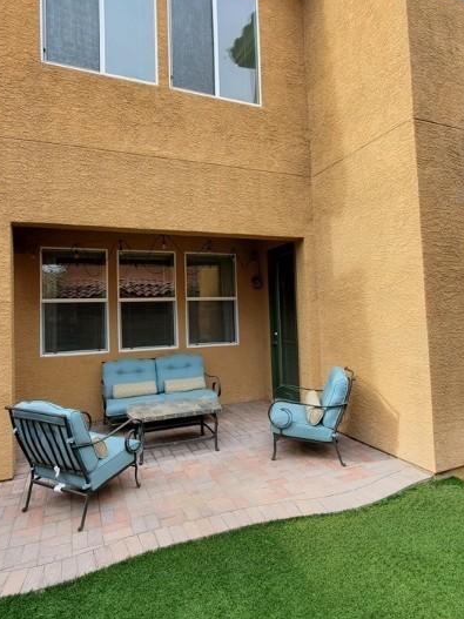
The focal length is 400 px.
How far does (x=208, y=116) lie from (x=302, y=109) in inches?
72.9

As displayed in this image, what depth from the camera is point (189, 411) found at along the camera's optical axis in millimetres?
5864

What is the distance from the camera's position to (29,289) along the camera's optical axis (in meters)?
6.86

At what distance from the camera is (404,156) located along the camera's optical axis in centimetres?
512

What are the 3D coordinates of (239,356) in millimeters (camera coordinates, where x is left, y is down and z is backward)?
(-146, 973, -8471)

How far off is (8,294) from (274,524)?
411 centimetres

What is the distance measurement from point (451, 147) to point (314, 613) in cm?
542

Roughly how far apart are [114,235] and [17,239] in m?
1.63

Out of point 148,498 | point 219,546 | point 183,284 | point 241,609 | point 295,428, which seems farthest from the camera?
point 183,284

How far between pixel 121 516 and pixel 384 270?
441 centimetres

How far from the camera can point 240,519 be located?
159 inches

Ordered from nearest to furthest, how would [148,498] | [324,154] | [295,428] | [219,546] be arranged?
1. [219,546]
2. [148,498]
3. [295,428]
4. [324,154]

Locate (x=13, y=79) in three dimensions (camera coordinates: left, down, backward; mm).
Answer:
(2915, -3079, -5153)

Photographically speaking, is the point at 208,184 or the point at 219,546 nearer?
the point at 219,546

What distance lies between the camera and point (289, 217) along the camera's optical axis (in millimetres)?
6811

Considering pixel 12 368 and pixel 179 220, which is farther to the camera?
pixel 179 220

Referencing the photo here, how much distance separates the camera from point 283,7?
6844 millimetres

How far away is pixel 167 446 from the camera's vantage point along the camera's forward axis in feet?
20.0

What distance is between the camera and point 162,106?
5.98m

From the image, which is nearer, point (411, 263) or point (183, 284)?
point (411, 263)

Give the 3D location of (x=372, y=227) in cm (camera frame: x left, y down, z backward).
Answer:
(-204, -120, -573)

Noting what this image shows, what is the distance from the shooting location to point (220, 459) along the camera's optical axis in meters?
5.54

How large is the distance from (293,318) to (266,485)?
3.62 meters
